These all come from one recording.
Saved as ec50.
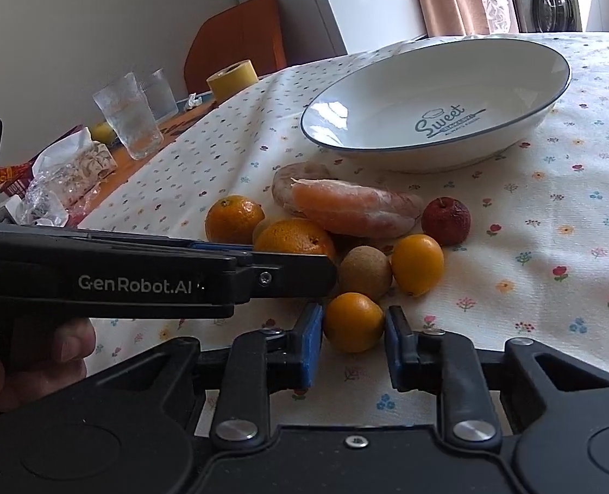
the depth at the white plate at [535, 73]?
25.1 cm
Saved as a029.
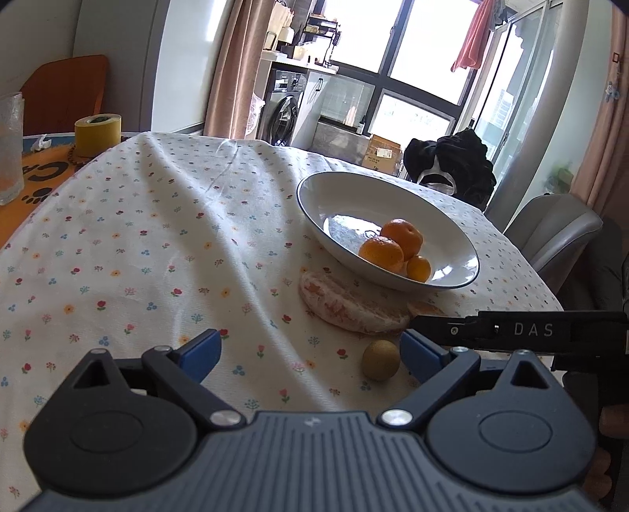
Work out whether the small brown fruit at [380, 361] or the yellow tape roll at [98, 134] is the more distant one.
the yellow tape roll
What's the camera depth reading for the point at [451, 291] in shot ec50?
17.2 cm
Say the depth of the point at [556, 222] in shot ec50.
17.3 cm
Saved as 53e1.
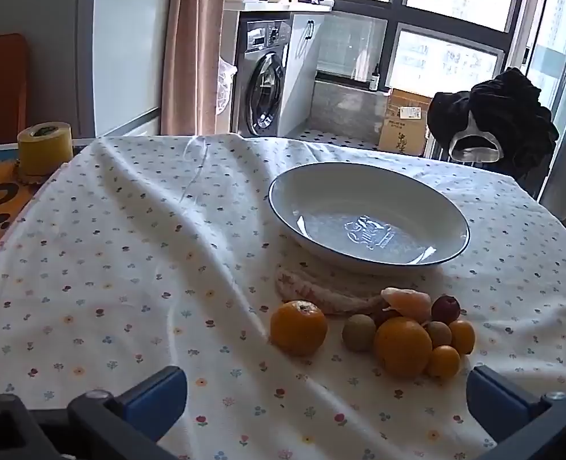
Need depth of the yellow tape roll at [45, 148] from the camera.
49.6 cm
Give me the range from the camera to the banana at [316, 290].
32.4 cm
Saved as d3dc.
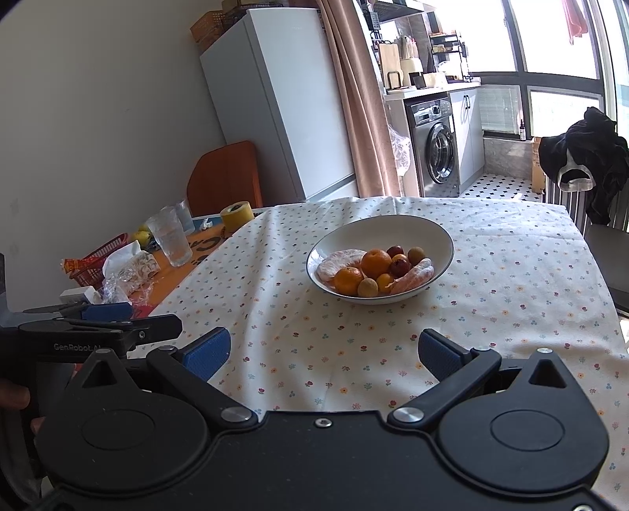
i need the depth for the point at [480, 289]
33.6 cm
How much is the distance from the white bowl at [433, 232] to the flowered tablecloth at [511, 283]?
14.2 cm
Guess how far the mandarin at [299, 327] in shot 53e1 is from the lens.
28.3 cm
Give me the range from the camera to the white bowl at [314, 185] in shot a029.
31.9 cm
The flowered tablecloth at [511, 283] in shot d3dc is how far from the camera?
32.3 cm
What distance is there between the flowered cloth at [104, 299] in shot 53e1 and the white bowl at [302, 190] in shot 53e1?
24.2 cm
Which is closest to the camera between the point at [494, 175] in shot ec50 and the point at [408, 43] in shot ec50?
the point at [494, 175] in shot ec50
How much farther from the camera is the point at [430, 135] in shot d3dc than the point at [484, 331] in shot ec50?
153.8 cm
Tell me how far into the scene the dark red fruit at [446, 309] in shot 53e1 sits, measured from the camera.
33.1 cm
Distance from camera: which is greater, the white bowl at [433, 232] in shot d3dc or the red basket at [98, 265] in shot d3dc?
the red basket
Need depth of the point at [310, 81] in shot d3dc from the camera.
107.5 cm
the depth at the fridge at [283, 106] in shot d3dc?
103.1 cm
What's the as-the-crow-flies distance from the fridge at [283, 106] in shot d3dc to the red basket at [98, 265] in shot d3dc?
86.5 cm
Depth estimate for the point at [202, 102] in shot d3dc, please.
127.1 cm
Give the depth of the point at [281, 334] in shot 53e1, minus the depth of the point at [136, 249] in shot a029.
7.6 cm
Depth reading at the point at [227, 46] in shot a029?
87.4 cm
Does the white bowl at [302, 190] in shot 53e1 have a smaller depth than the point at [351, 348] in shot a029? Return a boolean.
false
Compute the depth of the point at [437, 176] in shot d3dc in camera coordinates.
184.3 cm
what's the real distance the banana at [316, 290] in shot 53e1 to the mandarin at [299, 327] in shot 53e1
4.8 cm
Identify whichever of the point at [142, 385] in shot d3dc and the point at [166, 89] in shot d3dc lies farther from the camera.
the point at [166, 89] in shot d3dc
